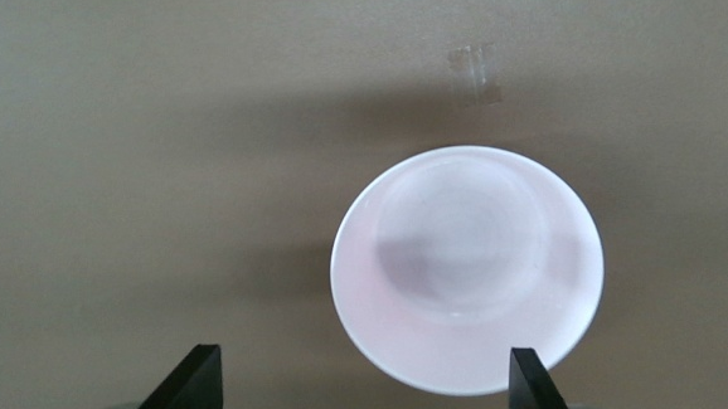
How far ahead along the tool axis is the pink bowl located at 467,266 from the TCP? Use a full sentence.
Counting only the direction the gripper points, the pink bowl located at 467,266 is ahead of the jaw tips by 9.9 centimetres.

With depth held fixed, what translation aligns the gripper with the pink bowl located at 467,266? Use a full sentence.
To center the pink bowl located at 467,266 on the tool axis, the gripper moves 4.8 centimetres right and 0.4 centimetres up.

